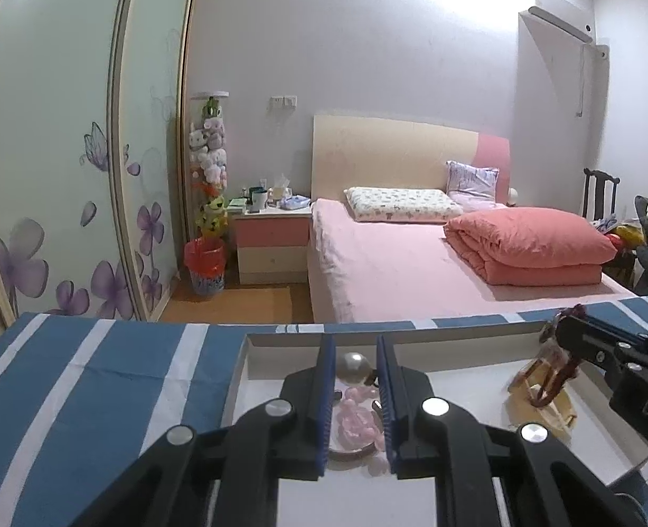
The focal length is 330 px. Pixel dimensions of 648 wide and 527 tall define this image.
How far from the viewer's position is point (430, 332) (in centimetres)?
29.3

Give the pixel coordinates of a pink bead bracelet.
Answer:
(354, 422)

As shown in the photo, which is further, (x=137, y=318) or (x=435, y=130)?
(x=435, y=130)

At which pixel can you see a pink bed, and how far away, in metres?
[410,260], 1.305 metres

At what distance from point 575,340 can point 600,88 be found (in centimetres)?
342.2

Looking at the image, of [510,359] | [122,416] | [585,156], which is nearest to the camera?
[122,416]

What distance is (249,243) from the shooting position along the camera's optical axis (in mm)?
1893

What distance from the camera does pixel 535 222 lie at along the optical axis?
111.6cm

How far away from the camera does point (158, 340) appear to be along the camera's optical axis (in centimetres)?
31.5

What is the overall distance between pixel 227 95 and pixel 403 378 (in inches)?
81.89

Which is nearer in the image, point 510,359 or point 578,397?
point 578,397

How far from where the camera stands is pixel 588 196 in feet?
6.406

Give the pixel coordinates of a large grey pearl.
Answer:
(354, 367)

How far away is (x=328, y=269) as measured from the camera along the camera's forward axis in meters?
1.284

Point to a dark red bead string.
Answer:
(553, 381)

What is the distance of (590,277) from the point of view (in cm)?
108.3

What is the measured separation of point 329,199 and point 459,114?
113.2 centimetres

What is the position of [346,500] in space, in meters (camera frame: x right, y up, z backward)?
(0.010, -0.152, -0.167)

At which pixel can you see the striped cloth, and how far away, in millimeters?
(93,397), 225 millimeters

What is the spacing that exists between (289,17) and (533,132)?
6.753 ft

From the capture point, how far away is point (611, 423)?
17.7 centimetres

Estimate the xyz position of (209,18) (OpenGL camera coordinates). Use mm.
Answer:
(-814, 1620, -1609)

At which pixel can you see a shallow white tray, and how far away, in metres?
(469, 339), 0.297 metres
